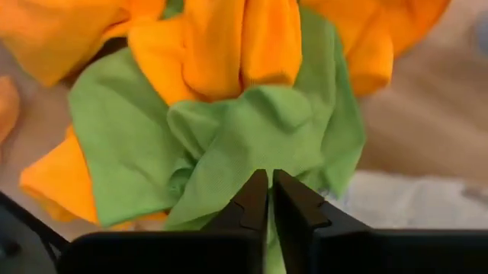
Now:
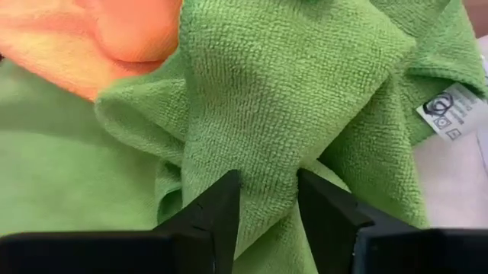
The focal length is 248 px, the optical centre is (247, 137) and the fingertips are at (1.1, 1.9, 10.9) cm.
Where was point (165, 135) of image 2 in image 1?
[194, 141]
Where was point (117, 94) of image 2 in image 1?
[182, 112]
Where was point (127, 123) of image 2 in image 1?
[179, 125]
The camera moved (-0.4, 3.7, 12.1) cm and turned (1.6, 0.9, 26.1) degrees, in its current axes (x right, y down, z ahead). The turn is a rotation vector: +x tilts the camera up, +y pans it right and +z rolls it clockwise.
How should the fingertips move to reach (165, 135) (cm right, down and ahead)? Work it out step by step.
Match in image 1: (194, 141)
Lens distortion: small
With the camera's turn undone = (194, 141) rotated by (-1.6, -0.9, -26.1) degrees = (199, 172)
Disparity in y = 172 - 135 = 37 px
Pixels from centre = 172 - 137 = 35 px
Depth = (focal length * move down - pixels from centre * move ahead) / disparity = (248 * 3.7 - 35 * 12.1) / 37 = (917.6 - 423.5) / 37 = 494.1 / 37 = 13.4 cm
Right of the camera = (x - centre x) * depth / focal length = (165 - 247) * 13.4 / 248 = -4.4 cm
Down from the camera = (y - centre y) * depth / focal length = (135 - 137) * 13.4 / 248 = -0.1 cm
From the fingertips = (right, down, depth) - fingertips = (-4.4, -0.1, 13.4) - (1.1, 1.9, 10.9) = (-5.5, -2.0, 2.5) cm
Between the fingers? no
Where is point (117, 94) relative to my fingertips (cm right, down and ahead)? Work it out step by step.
Match in image 1: (182, 112)
Lens distortion: small
With the camera's turn undone = (182, 112) rotated by (-1.6, -0.9, -26.1) degrees = (175, 151)
Disparity in x = 175 - 117 = 58 px
Pixels from centre = 175 - 247 = -72 px
Depth = (focal length * move right - pixels from centre * move ahead) / disparity = (248 * (-0.4) - (-72) * 12.1) / 58 = (-99.2 - (-871.2)) / 58 = 772 / 58 = 13.3 cm
Right of the camera = (x - centre x) * depth / focal length = (117 - 247) * 13.3 / 248 = -7.0 cm
Down from the camera = (y - centre y) * depth / focal length = (94 - 137) * 13.3 / 248 = -2.3 cm
From the fingertips = (right, down, depth) - fingertips = (-7.0, -2.3, 13.3) - (1.1, 1.9, 10.9) = (-8.1, -4.2, 2.4) cm
Between the fingers? no
